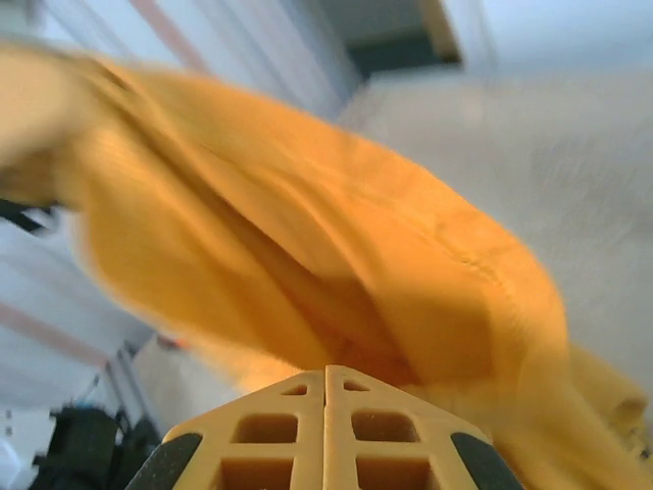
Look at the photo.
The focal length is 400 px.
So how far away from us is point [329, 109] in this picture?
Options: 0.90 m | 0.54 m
0.90 m
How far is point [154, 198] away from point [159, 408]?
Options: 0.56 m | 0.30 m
0.56 m
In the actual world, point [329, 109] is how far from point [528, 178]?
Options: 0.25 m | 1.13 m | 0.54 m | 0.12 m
0.54 m
